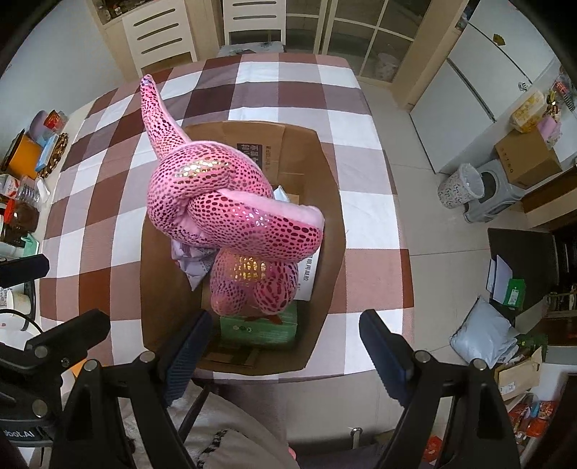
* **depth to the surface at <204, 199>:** 13 centimeters
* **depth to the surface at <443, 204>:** 117 centimeters
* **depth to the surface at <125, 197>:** 35 centimeters
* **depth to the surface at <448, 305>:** 105 centimeters
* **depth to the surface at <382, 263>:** 34 centimeters
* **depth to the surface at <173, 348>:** 8 centimeters
